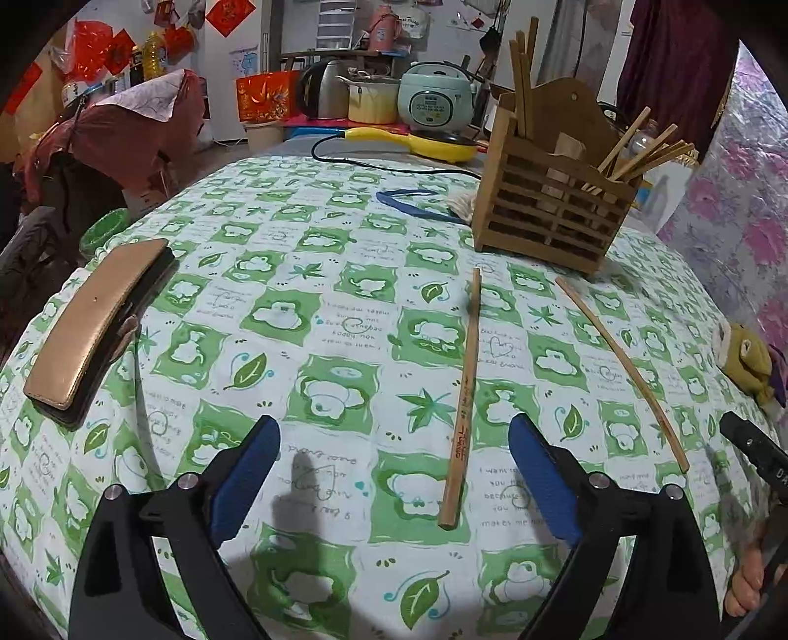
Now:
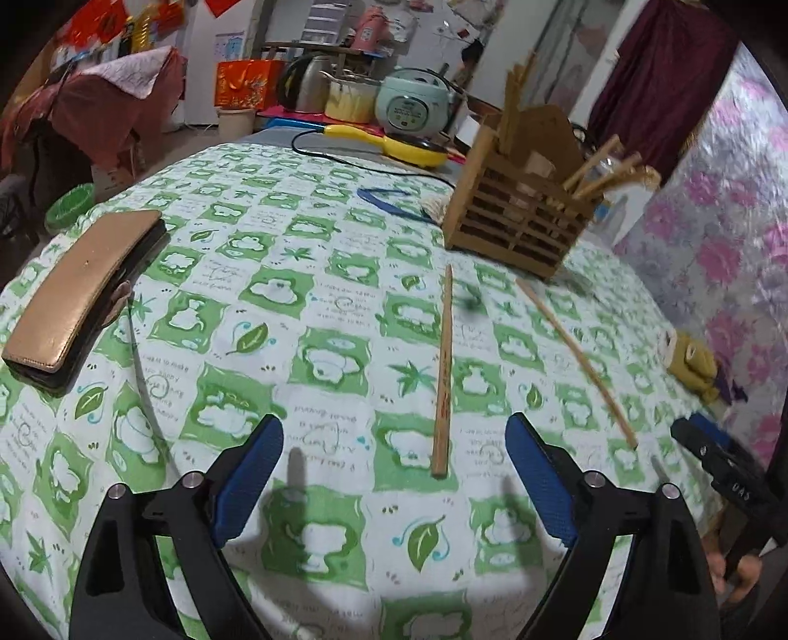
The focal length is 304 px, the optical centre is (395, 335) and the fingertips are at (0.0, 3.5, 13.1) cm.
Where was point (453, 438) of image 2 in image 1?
[470, 479]
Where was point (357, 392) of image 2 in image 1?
[359, 429]
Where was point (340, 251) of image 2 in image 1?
[353, 264]
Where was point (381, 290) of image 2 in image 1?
[396, 306]
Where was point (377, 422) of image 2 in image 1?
[380, 464]
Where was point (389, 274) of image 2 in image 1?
[407, 286]
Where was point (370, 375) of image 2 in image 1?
[376, 408]
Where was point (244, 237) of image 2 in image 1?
[252, 258]
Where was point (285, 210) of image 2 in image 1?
[298, 223]
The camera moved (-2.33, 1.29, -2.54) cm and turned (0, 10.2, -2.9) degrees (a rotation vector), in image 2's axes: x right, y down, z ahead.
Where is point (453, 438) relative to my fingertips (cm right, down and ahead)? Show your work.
Same point in image 1: (470, 479)
Lens distortion: significant, but it mostly cancels in the depth
With the camera's turn undone = (470, 479) rotated by (0, -10.2, 2.9) degrees = (407, 478)
Parallax in x = 407 - 453 = -46 px
Pixels from centre = 407 - 395 = 12 px
Depth = (focal length * move right - pixels from centre * move ahead) / parallax = (304 * (-2.33) - 12 * (-2.54)) / (-46) = (-708.32 - (-30.48)) / (-46) = -677.84 / (-46) = 14.7 cm
Right of the camera ≈ 3.0 cm
Down from the camera ≈ 5.3 cm
Offset = (right, down, depth) - fingertips = (3.0, 5.3, 14.7) - (0.0, 3.5, 13.1) = (3.0, 1.8, 1.6) cm
If I closed now, would that point be between the fingertips? no
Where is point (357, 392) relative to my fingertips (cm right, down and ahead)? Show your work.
Same point in image 1: (359, 429)
Lens distortion: small
With the camera's turn undone = (359, 429) rotated by (0, -10.2, 2.9) degrees = (297, 429)
Parallax in x = 297 - 357 = -60 px
Pixels from centre = 297 - 395 = -98 px
Depth = (focal length * move right - pixels from centre * move ahead) / parallax = (304 * (-2.33) - (-98) * (-2.54)) / (-60) = (-708.32 - 248.92) / (-60) = -957.24 / (-60) = 16.0 cm
Right of the camera = (x - centre x) * depth / focal length = (357 - 395) * 16.0 / 304 = -2.0 cm
Down from the camera = (y - centre y) * depth / focal length = (392 - 335) * 16.0 / 304 = 3.0 cm
Offset = (right, down, depth) - fingertips = (-2.0, 3.0, 16.0) - (0.0, 3.5, 13.1) = (-2.0, -0.5, 2.9) cm
If I closed now, would that point be between the fingertips? no
